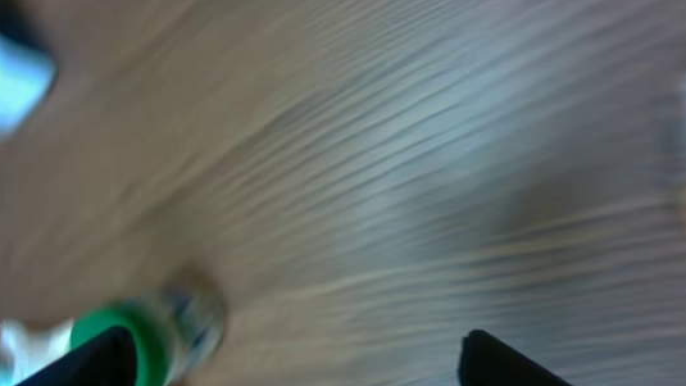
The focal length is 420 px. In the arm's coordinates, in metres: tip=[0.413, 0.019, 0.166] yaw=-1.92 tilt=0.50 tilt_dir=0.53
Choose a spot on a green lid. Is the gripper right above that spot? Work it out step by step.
Green lid: at (123, 316)
Going straight down, the gripper lands at: (412, 223)
Offset right in the image ≈ -0.157 m
Offset up in the image ≈ -0.056 m
Image right, in the arm's axes = (cos(yaw), sin(yaw)) = (cos(-1.92), sin(-1.92)) = (-0.342, -0.940)
Image up, in the arm's axes = (-sin(yaw), cos(yaw)) = (0.940, -0.342)
Move = offset right × image right + offset up × image up = -0.157 × (-0.342, -0.940) + (-0.056) × (0.940, -0.342) = (0.001, 0.167) m
New position = tip + move = (0.413, 0.019) + (0.001, 0.167) = (0.414, 0.186) m
Distance to move = √(0.001² + 0.167²) = 0.167 m
Lined up (within 0.02 m)? 0.167 ≥ 0.02, so no
